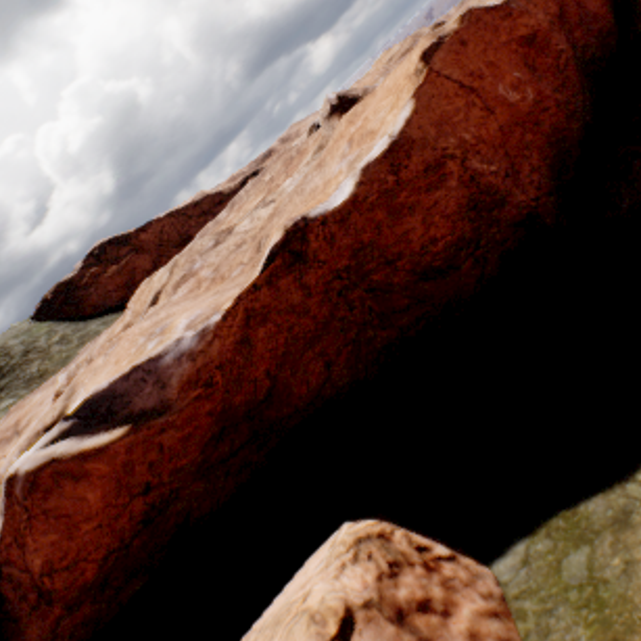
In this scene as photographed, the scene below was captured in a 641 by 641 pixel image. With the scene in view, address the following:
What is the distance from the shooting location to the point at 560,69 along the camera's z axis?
2970 cm

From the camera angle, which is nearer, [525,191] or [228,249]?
[525,191]

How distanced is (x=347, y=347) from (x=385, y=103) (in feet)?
31.5

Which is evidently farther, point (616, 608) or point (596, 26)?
point (596, 26)

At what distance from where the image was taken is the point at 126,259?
66.1 meters

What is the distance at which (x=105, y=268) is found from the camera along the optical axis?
217ft

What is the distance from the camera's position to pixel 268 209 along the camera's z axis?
103 ft

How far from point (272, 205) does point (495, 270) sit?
1091 centimetres

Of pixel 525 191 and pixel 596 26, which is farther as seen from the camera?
pixel 596 26

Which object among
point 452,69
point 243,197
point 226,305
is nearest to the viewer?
point 226,305

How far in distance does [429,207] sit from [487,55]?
750 centimetres

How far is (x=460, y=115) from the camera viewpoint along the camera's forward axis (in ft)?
76.6

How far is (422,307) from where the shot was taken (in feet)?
82.8

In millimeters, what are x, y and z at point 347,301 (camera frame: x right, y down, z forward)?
(865, -881, 23555)

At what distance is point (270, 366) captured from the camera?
2237 centimetres

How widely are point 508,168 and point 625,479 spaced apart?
41.0 feet

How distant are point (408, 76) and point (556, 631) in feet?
59.0

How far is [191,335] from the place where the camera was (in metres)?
21.4

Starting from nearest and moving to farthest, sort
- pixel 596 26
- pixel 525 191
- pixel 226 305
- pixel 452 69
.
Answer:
pixel 226 305, pixel 452 69, pixel 525 191, pixel 596 26

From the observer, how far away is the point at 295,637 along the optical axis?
14001mm

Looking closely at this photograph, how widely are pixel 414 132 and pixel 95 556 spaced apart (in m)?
16.3

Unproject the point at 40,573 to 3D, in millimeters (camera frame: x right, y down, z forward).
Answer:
(-8086, 6912, 20493)

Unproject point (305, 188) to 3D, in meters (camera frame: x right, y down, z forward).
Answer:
(-0.68, -5.87, 28.41)
